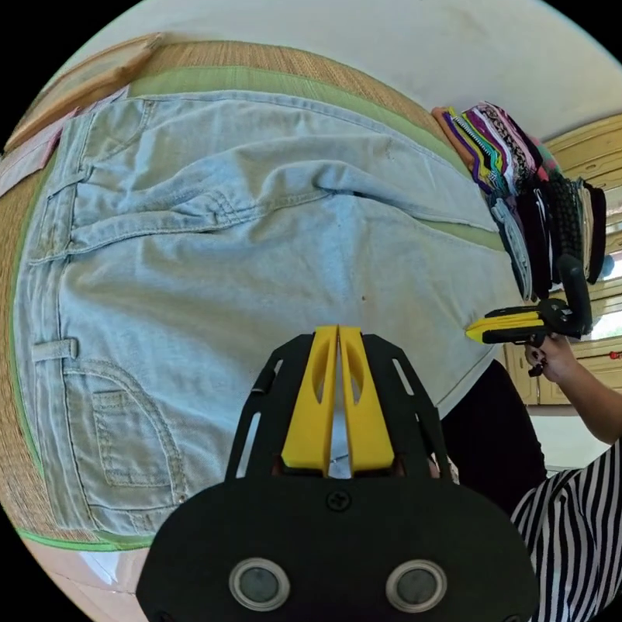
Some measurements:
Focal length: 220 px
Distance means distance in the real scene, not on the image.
**Say how far the point at <225, 500> is from the point at <202, 456>. No need to be exact.**
~12 centimetres

**Which one is closer up, the point at <520, 248> or the point at <212, 450>?**
Should be the point at <212, 450>.

**Relative to the camera, is the point at <243, 498> farther off than the point at <209, 469>?**
No.

**How far does the camera sit from the point at <202, 456>? No need to be exact.**
Maybe 13 centimetres.

**Quick one: depth of the point at <225, 500>? No need to be exact.**
Around 4 centimetres.

**If you stretched a string from the point at <243, 498> straight to the point at <209, 469>, how long would it be? No need to be exact.**
It comes to 13 centimetres.

**How far do you reckon the point at <212, 450> is from the point at <520, 248>? No need to be exact.**
I get 98 centimetres.

**What depth does the camera see the point at <302, 515> at? No need to be exact.**
4 centimetres or so.

